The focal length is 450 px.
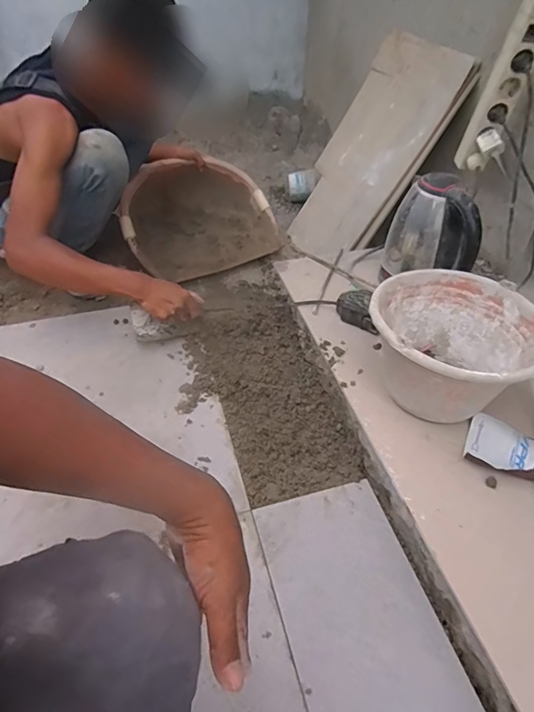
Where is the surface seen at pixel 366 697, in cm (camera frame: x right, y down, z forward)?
(12.2, 41.6, 54.3)

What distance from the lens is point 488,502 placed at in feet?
2.01

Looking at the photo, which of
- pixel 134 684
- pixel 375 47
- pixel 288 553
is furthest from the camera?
pixel 375 47

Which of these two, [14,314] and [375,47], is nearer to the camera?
[14,314]

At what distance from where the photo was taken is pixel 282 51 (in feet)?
5.49

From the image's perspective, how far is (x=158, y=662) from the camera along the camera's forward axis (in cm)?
25.5

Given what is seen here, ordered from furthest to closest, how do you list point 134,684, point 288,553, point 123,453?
point 288,553 → point 123,453 → point 134,684

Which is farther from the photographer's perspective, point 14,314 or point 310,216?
point 310,216

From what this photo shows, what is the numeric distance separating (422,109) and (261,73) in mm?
946

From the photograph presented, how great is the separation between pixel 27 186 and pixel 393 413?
803 mm

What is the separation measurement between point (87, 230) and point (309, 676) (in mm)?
995

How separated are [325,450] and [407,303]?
0.29 meters

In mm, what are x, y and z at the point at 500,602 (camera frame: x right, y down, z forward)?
(295, 311, 564)

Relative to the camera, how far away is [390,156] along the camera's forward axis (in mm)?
1101

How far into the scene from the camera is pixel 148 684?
0.25 metres

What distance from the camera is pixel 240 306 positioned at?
1.04 m

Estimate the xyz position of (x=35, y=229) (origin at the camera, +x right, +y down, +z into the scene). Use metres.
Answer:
(-0.452, -0.247, 0.871)

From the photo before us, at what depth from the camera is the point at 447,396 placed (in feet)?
2.01

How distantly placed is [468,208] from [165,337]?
0.64 m

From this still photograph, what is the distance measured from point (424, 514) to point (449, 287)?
36.9 cm

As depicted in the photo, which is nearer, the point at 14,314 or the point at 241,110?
the point at 14,314

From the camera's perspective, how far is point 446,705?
541mm

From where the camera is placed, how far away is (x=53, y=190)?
879 mm
